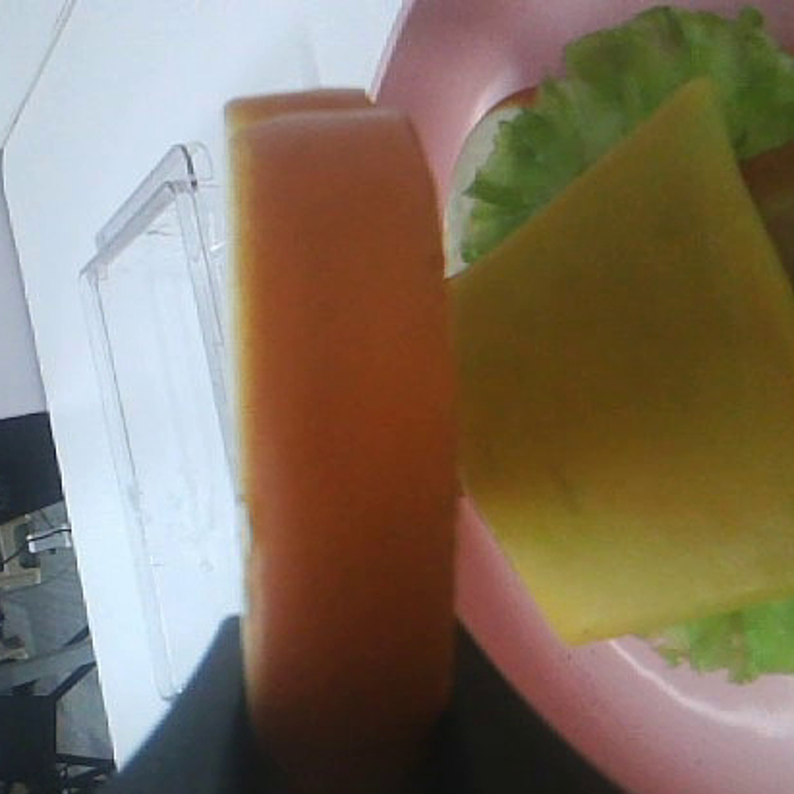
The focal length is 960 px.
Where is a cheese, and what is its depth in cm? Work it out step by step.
Location: (669, 468)
Endpoints: (553, 204), (728, 610)
Apparent size = √((728 - 553)² + (610 - 204)²) = 442 px
True size ≈ 7.8 cm
Distance = focal length × true size / apparent size = 960 × 7.8 / 442 = 16.9 cm
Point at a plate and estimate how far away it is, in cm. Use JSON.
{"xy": [758, 767], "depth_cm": 19.5}
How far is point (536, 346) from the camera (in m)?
0.187
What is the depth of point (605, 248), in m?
0.169
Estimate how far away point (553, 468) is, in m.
0.189
